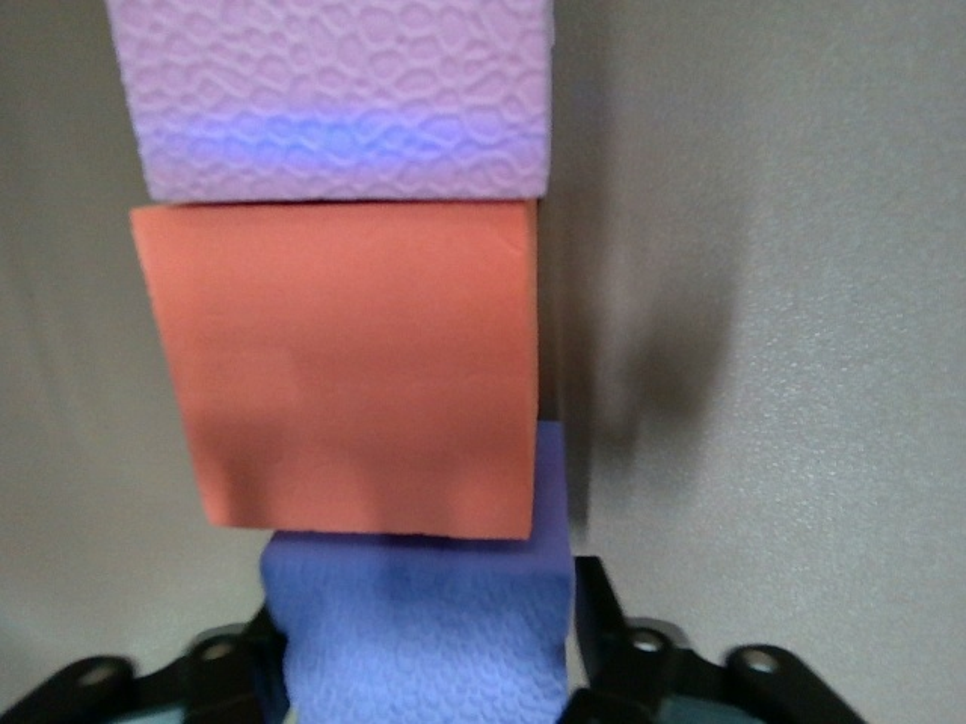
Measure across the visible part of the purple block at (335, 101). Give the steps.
Real span: about 5.9 cm
Opposite edges: (129, 101), (548, 101)
Span in the image = 548 - 129 = 419 px
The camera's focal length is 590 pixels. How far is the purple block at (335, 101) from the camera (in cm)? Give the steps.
Depth = focal length * real span / span in the image = 590 * 5.9 / 419 = 8.3 cm
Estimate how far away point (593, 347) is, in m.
0.15
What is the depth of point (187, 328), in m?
0.10
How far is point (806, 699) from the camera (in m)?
0.09
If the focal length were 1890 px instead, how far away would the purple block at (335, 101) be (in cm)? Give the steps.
Depth = focal length * real span / span in the image = 1890 * 5.9 / 419 = 26.6 cm
